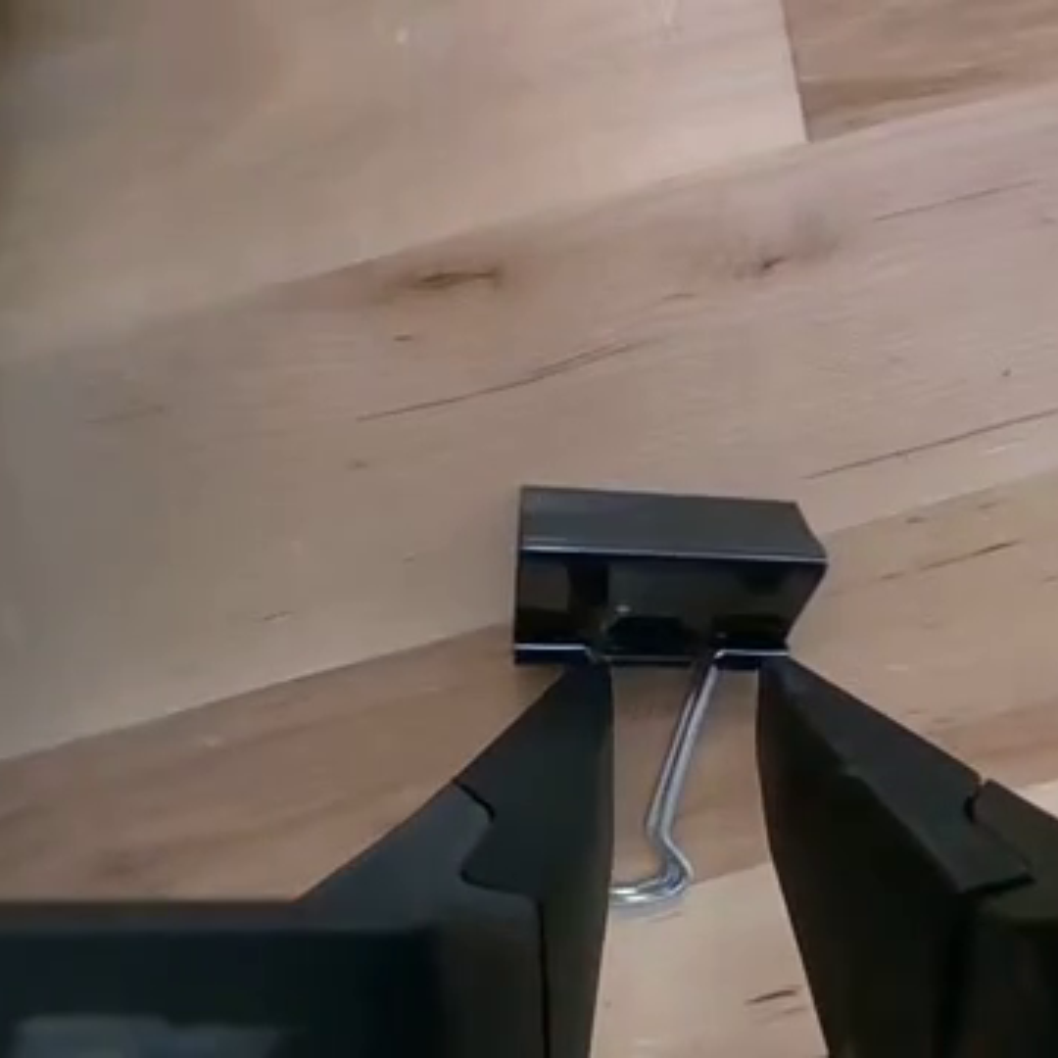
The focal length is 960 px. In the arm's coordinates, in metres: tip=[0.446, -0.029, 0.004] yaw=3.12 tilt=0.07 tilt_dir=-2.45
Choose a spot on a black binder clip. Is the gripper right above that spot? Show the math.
Black binder clip: at (665, 577)
Where the gripper would land: (696, 678)
Error right in the image ≈ -0.004 m
Error up in the image ≈ 0.015 m
Image right, in the arm's axes = (cos(yaw), sin(yaw)) = (cos(3.12), sin(3.12)) = (-1.000, 0.022)
Image up, in the arm's axes = (-sin(yaw), cos(yaw)) = (-0.022, -1.000)
Move = error right × image right + error up × image up = -0.004 × (-1.000, 0.022) + 0.015 × (-0.022, -1.000) = (0.004, -0.015) m
Goal = tip + move = (0.446, -0.029) + (0.004, -0.015) = (0.450, -0.044) m
Length of the move = √(0.004² + (-0.015)²) = 0.016 m
Lined up (within 0.02 m)? 0.016 < 0.02, so yes
